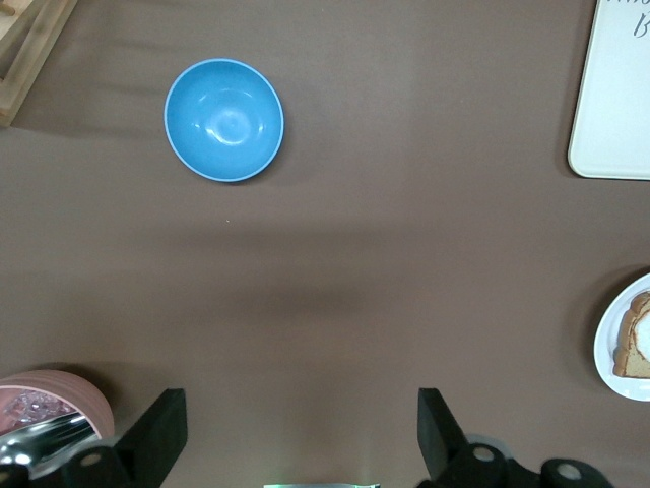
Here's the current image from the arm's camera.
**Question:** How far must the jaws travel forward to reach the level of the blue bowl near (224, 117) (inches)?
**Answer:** 13.0 in

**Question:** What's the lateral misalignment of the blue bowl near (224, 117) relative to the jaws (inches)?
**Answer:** Left 4.6 in

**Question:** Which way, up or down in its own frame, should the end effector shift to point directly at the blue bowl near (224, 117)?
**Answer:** Up

